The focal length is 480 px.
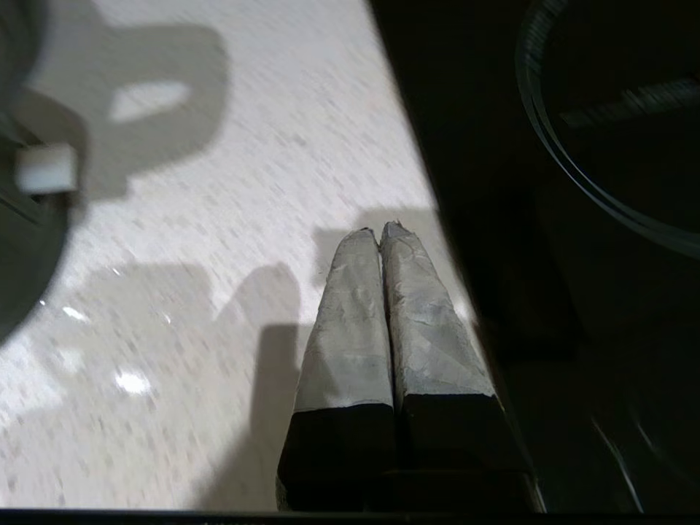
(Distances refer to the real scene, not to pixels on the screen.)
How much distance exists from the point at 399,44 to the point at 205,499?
0.824 ft

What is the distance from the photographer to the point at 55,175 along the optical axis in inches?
7.44

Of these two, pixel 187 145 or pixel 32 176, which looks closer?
pixel 32 176

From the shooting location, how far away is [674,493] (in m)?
0.196

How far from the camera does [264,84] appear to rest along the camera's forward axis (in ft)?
0.847

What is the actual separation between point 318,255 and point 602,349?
0.137 metres

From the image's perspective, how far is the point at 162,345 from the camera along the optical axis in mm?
209

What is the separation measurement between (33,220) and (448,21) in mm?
242

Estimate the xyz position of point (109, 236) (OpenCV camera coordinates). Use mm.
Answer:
(-116, -12, 224)

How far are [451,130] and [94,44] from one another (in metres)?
0.205

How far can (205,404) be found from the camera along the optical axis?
202 mm

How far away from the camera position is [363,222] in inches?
9.21

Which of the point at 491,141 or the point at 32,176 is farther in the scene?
the point at 491,141

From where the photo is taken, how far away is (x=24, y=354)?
0.669 ft

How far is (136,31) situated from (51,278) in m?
0.149

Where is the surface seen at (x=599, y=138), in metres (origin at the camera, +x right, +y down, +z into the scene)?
(0.133, -0.065, 0.253)

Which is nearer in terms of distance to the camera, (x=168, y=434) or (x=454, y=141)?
(x=168, y=434)

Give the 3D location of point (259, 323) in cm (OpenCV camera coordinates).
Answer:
(-4.1, 2.8, 21.5)

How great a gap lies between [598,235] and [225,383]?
19.1 centimetres

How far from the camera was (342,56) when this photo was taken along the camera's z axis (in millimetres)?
266

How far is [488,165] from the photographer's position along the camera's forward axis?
24.6 centimetres
